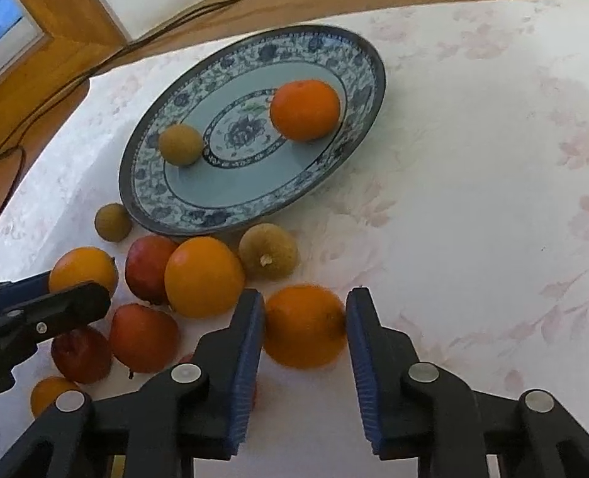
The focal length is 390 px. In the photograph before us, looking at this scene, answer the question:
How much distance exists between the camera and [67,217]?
26.7 cm

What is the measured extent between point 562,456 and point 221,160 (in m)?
0.21

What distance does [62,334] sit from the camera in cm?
16.4

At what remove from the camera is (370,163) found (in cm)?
18.5

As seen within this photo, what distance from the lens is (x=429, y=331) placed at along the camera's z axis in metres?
0.14

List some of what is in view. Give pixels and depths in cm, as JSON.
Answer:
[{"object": "small orange", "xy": [305, 110], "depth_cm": 18.1}, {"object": "blue-patterned plate", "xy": [357, 61], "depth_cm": 21.2}, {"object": "lone brown fruit", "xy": [113, 222], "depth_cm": 21.6}, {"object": "small brown fruit", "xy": [181, 144], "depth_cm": 21.7}]

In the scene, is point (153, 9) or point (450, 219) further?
point (153, 9)

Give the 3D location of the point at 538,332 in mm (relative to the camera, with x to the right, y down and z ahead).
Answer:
(86, 35, 116)

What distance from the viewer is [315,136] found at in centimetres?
18.9

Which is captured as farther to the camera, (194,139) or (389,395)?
(194,139)

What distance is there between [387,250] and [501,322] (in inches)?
2.20

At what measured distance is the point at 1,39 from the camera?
47.8 cm

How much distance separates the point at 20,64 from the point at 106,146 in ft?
1.14

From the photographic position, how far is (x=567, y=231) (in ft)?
0.42

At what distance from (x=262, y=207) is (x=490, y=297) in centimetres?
10.9

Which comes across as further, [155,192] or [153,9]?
[153,9]

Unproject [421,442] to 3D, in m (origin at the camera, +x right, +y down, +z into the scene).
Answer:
(0.025, 0.041, 0.067)

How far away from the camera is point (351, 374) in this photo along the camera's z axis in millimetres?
138
